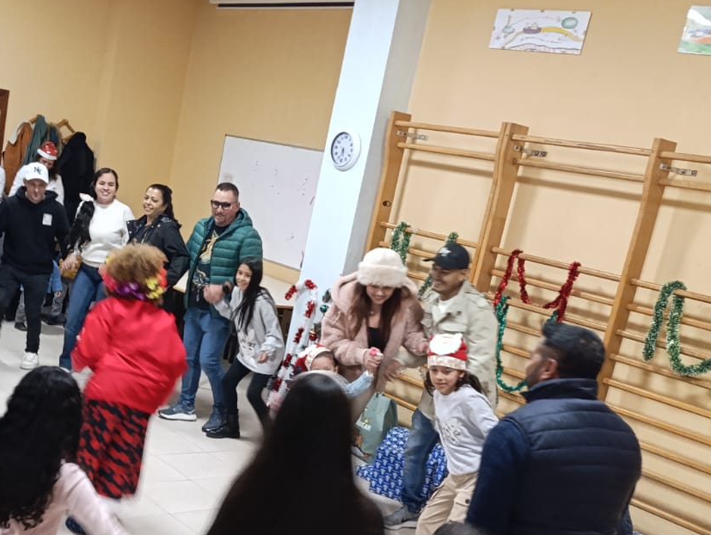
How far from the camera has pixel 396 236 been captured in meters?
6.15

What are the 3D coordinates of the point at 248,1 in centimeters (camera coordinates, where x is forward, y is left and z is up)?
(930, 113, 273)

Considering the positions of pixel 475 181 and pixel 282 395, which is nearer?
pixel 282 395

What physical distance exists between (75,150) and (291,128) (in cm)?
225

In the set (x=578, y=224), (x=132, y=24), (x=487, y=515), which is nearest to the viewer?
(x=487, y=515)

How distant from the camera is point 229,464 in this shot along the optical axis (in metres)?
5.08

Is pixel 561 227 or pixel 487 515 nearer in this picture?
pixel 487 515

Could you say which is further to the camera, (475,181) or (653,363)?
(475,181)

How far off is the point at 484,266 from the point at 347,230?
42.4 inches

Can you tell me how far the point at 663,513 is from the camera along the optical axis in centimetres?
472

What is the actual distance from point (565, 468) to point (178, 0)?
8.68 meters

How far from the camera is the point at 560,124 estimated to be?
5672mm

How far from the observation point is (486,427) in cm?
353

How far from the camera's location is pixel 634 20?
542 centimetres

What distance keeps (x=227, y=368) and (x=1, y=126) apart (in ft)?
14.1

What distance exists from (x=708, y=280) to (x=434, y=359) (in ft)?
6.57

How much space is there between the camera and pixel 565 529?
2.16 m

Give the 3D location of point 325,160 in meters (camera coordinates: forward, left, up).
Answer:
(6.51, 0.23, 0.77)

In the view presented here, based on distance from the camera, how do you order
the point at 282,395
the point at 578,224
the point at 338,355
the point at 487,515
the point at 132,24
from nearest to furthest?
the point at 282,395 < the point at 487,515 < the point at 338,355 < the point at 578,224 < the point at 132,24

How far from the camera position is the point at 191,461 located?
497 cm

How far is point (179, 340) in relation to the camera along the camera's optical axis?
346 centimetres

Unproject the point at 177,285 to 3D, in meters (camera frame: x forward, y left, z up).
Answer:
(6.66, 1.38, -0.14)

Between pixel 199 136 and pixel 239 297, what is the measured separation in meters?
4.64
